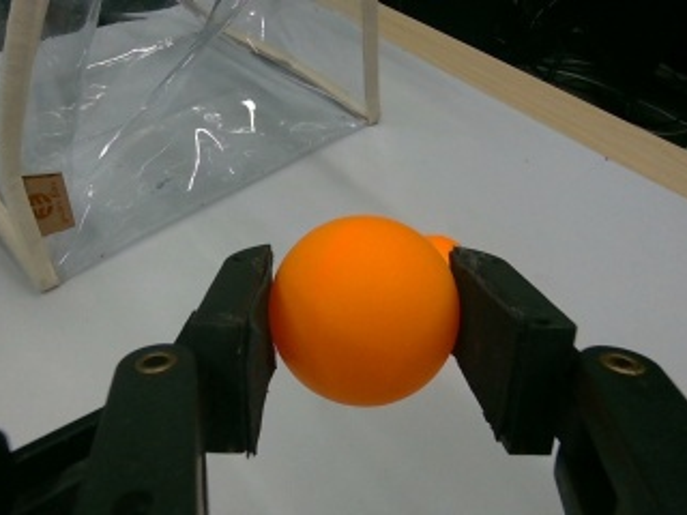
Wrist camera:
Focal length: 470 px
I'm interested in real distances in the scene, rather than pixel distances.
Query: Measure pixel <492, 299> to pixel <527, 108>, straight line.
Result: 15.3 in
Query: distance from camera to pixel <492, 299>?
Result: 3.1 in
Query: Check which of pixel <256, 473> and pixel <647, 71> is farther from the camera.
Result: pixel <647, 71>
Query: What's the depth to pixel <503, 146>?
Result: 13.4 in
Query: How much distance separates the camera from pixel <170, 228>?
Result: 10.6 in
